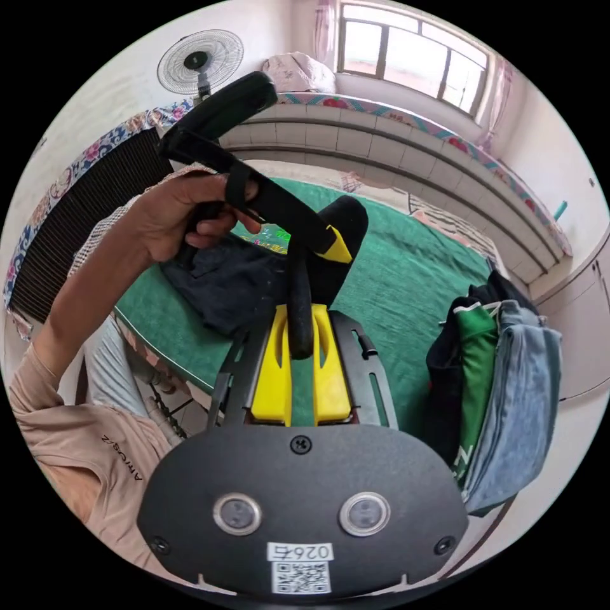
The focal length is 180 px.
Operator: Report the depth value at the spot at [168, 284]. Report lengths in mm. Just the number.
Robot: 583
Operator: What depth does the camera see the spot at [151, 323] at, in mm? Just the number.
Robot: 520
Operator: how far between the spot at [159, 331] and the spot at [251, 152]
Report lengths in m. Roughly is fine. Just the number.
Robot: 2.00
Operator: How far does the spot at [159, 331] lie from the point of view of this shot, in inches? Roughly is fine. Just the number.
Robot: 20
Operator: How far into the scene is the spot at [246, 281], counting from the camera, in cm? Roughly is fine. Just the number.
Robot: 60
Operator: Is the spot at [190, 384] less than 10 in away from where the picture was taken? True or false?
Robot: False
